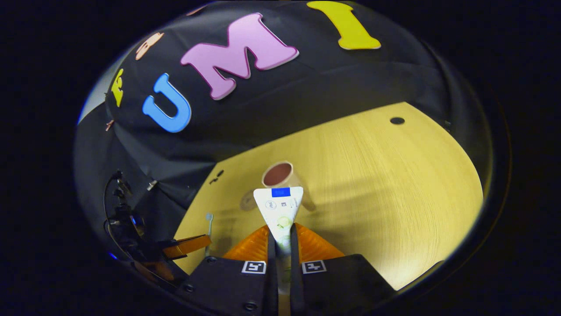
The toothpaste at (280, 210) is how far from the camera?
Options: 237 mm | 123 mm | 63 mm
123 mm

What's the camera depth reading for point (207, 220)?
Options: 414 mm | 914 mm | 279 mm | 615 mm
414 mm

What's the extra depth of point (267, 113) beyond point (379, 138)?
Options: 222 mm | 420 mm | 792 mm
222 mm

